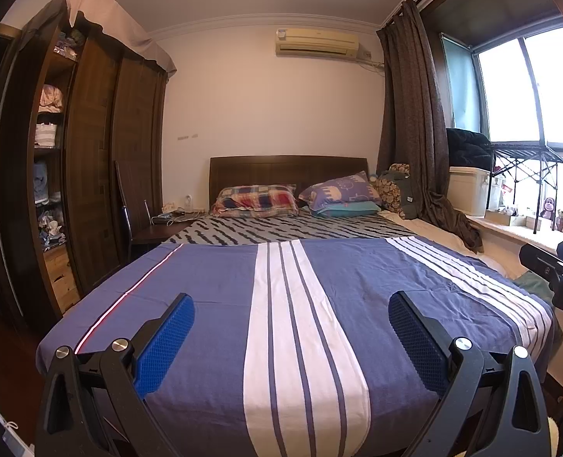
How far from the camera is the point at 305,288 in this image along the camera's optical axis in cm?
67.9

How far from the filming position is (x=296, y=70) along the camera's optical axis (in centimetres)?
197.5

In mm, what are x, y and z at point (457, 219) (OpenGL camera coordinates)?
(1085, 54, -1188)

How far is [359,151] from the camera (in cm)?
216.0

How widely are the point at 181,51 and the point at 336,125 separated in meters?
1.866

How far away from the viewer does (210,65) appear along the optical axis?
1.937m

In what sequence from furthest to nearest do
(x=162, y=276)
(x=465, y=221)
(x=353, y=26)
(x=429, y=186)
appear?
(x=353, y=26)
(x=429, y=186)
(x=465, y=221)
(x=162, y=276)

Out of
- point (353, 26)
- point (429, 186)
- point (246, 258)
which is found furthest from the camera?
point (353, 26)

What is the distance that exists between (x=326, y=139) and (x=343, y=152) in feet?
0.664

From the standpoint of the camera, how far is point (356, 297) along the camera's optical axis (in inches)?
23.85

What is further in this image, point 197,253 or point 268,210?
point 268,210

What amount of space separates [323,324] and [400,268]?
1.520 feet

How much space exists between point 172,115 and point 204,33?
1013mm

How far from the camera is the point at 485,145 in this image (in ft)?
3.849

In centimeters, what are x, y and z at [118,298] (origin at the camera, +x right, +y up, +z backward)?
(-47.4, -20.2, -55.3)

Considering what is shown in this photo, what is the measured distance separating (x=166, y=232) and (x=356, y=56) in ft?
7.857

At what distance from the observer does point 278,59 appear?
6.360 ft

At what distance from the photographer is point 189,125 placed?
208.2 centimetres

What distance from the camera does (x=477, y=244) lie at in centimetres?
103.3

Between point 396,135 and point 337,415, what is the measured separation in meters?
2.271

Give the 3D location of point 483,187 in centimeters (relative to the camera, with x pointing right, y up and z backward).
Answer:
(128.6, 26.4, -110.7)

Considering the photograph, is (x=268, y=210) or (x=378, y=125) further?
(x=378, y=125)

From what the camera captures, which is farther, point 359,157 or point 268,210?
point 359,157
